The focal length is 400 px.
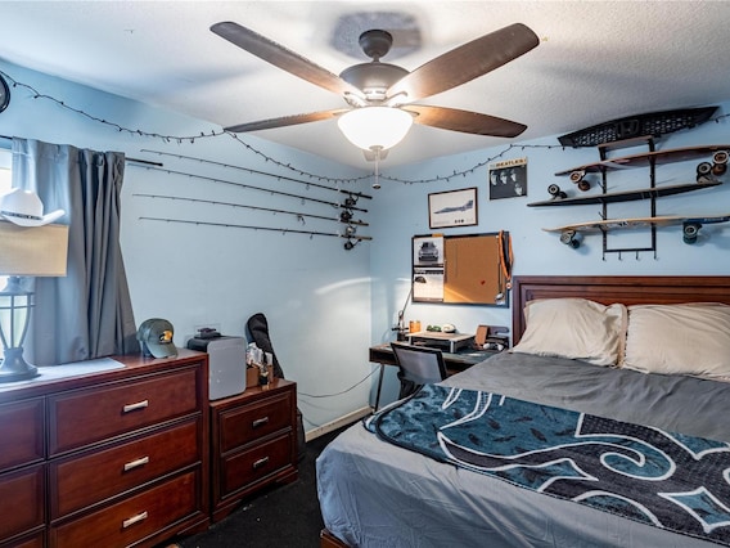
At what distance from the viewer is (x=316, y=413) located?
11.4 feet

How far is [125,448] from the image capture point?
1936 millimetres

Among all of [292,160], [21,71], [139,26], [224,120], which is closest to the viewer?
[139,26]

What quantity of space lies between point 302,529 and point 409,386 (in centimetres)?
140

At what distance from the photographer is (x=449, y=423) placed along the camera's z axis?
4.98ft

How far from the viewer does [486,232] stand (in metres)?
3.34

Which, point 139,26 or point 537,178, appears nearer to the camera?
point 139,26

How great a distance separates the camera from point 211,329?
105 inches

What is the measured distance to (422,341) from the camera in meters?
3.32

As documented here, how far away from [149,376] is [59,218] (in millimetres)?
888

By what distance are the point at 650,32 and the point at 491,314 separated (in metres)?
2.14

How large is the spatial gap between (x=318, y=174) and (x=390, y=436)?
8.69 ft

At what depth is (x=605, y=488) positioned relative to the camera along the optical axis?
104 centimetres

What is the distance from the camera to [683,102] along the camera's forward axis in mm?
2346

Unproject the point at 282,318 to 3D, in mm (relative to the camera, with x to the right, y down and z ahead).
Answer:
(-652, 352, 3222)

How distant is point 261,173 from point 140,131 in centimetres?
86

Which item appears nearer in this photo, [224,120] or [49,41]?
[49,41]

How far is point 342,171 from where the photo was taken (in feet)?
12.5

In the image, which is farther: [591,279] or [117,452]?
[591,279]

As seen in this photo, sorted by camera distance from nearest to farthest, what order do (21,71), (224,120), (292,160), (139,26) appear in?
(139,26), (21,71), (224,120), (292,160)

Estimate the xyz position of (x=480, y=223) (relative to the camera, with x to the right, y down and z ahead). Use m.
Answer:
(0.98, -0.43, 3.38)

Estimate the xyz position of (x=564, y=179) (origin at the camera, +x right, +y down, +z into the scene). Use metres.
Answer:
(1.49, -0.70, 2.93)

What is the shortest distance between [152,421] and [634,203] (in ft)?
10.4
